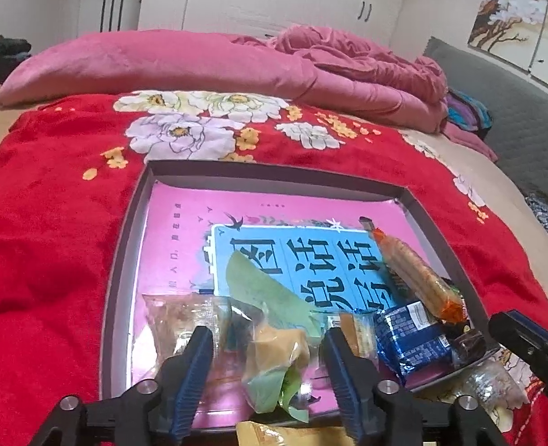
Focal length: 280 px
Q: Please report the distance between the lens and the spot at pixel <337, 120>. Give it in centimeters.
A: roughly 51.7 centimeters
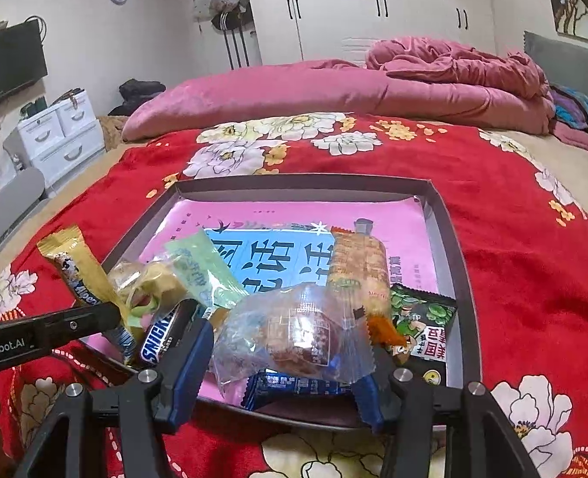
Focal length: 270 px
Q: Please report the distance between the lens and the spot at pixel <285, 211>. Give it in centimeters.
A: roughly 27.5 centimeters
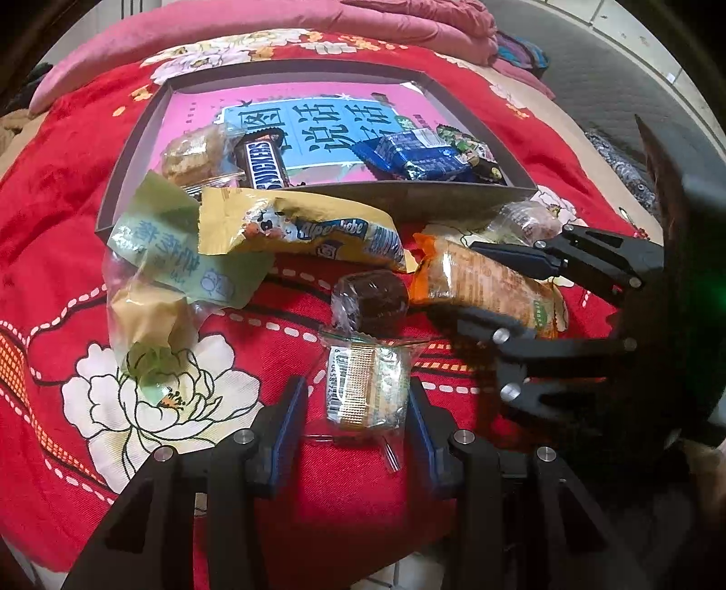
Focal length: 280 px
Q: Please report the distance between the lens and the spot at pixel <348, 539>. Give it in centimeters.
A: roughly 8.9 centimeters
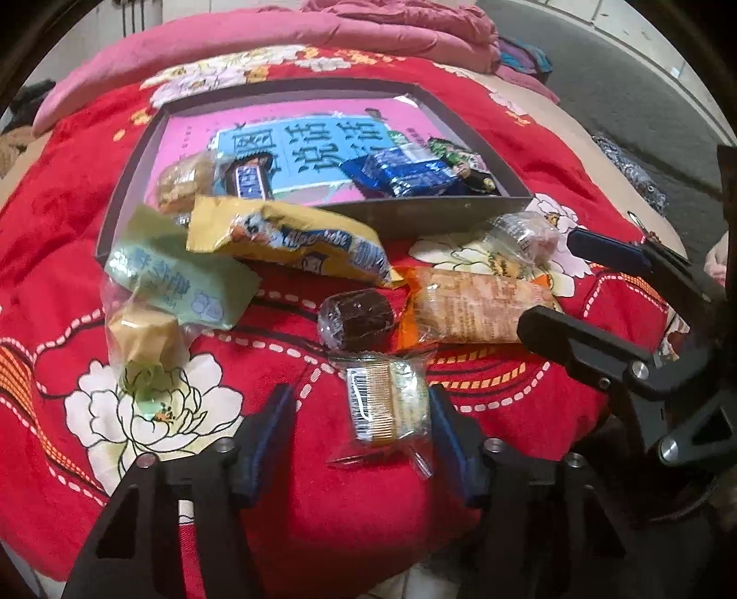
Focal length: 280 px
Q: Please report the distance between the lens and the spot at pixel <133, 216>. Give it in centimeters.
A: roughly 9.5 centimeters
